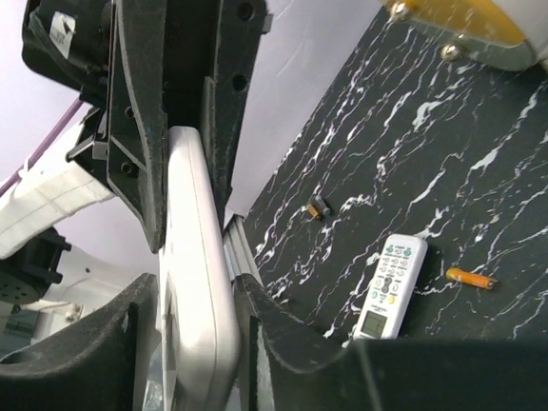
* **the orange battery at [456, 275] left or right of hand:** right
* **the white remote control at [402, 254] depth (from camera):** 44 cm
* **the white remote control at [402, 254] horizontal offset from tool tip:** right: 21 cm
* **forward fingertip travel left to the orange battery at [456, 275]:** 14 cm
